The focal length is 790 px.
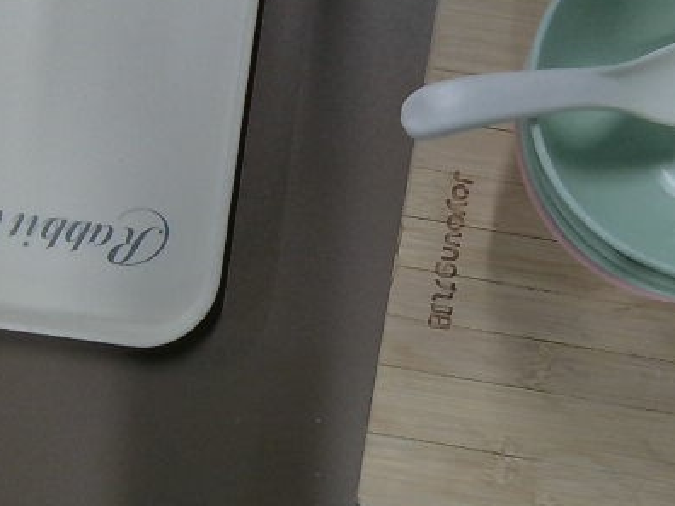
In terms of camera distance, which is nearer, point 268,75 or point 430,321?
point 430,321

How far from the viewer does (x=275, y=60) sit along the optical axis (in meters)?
0.374

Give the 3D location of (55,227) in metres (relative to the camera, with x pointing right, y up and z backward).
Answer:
(-0.130, 0.012, -0.379)

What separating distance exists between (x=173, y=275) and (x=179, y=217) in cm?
2.7

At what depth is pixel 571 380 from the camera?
34.4 cm

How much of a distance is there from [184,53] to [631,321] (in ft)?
0.785

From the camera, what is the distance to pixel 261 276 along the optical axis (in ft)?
1.207

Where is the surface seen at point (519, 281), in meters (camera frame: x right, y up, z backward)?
(0.081, -0.013, -0.348)

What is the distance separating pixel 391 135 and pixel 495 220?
0.063m

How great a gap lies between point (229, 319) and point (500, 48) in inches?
6.87

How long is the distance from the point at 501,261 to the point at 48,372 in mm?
215

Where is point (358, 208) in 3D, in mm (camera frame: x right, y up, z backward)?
(10, 20, -365)

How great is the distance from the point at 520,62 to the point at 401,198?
8.1cm

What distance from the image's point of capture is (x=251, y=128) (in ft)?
1.225

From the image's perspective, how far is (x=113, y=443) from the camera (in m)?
0.370

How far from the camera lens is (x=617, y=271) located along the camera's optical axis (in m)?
0.267

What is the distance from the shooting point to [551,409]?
0.344 m

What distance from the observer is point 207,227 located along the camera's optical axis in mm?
372

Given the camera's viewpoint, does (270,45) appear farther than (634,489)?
Yes

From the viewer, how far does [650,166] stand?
292mm

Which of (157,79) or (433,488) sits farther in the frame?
(157,79)
